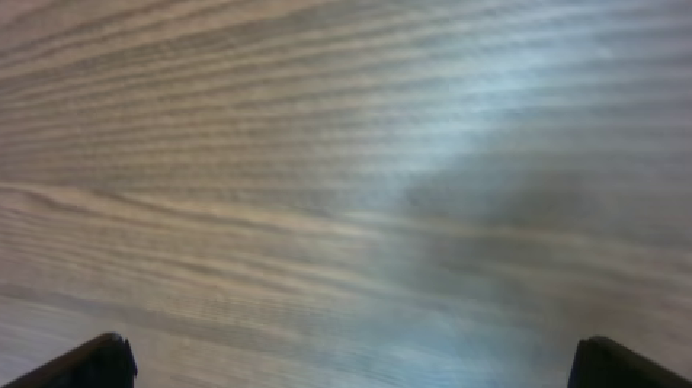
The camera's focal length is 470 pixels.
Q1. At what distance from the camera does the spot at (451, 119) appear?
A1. Around 218 millimetres.

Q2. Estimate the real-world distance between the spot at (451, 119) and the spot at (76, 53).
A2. Around 229 millimetres.

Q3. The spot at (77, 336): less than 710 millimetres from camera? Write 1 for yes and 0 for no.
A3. 1

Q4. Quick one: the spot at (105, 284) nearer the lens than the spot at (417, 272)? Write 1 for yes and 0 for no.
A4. 0

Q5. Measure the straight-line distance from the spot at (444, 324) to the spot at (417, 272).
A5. Around 28 millimetres.

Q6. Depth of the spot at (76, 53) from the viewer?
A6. Around 286 millimetres.

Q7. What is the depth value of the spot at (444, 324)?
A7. Around 231 millimetres.

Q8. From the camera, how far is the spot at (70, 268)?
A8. Around 308 millimetres.

